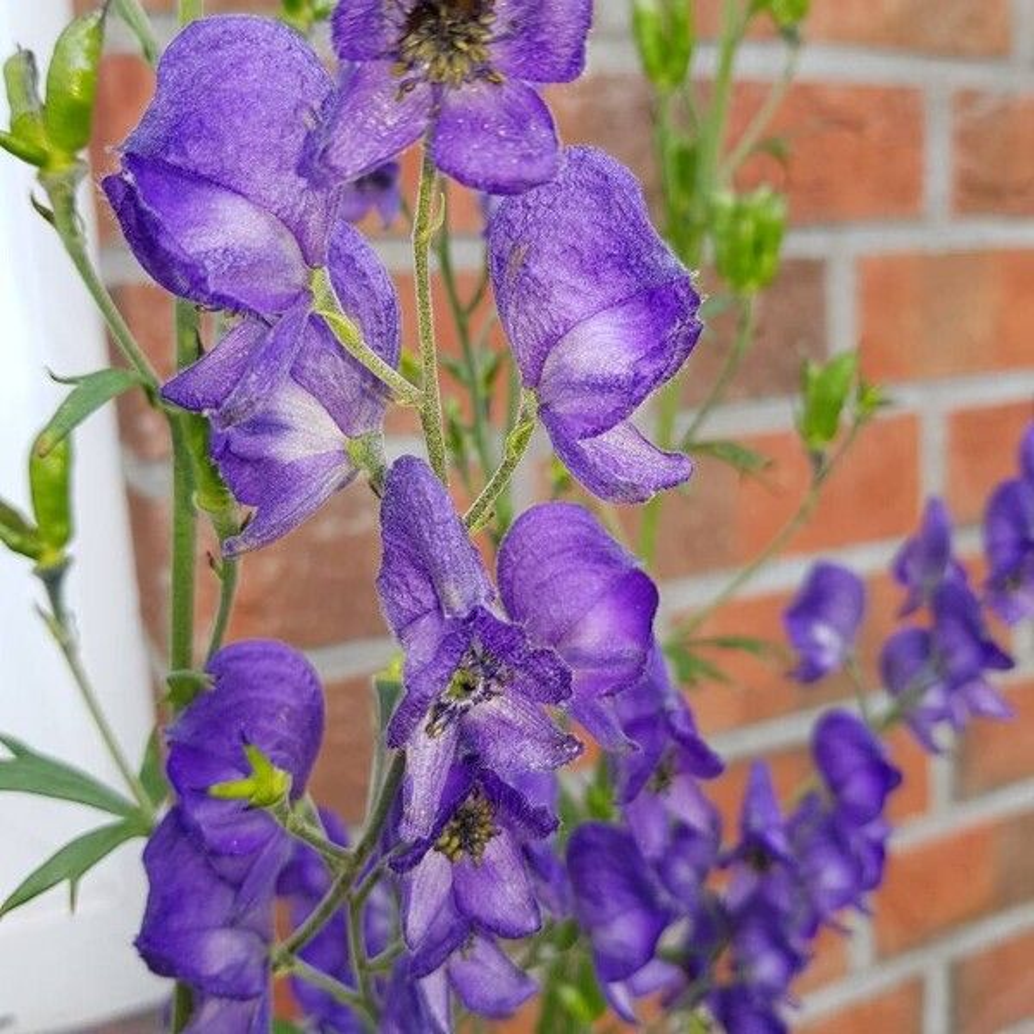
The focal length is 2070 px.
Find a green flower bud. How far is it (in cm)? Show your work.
Pixel: (73, 83)
Edge pixels: (62, 155), (85, 14)
Size in pixels = sqrt((85 - 62)^2 + (155 - 14)^2) = 143 px
True size ≈ 1.3 cm
Depth = focal length * true size / size in pixels = 2070 * 1.3 / 143 = 18.8 cm
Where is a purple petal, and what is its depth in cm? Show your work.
Pixel: (242, 116)
Edge pixels: (190, 26), (321, 261)
Size in pixels = sqrt((321 - 190)^2 + (261 - 26)^2) = 269 px
True size ≈ 2.1 cm
Depth = focal length * true size / size in pixels = 2070 * 2.1 / 269 = 16.2 cm
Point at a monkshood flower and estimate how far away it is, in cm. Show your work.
Pixel: (457, 654)
Edge pixels: (405, 457), (498, 774)
Size in pixels = sqrt((498 - 405)^2 + (774 - 457)^2) = 330 px
True size ≈ 2.6 cm
Depth = focal length * true size / size in pixels = 2070 * 2.6 / 330 = 16.3 cm
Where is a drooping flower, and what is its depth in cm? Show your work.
Pixel: (259, 266)
Edge pixels: (207, 23), (305, 514)
Size in pixels = sqrt((305 - 207)^2 + (514 - 23)^2) = 501 px
True size ≈ 4.0 cm
Depth = focal length * true size / size in pixels = 2070 * 4.0 / 501 = 16.5 cm
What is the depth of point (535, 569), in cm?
18.2
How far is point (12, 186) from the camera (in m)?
0.272
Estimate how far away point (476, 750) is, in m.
0.167
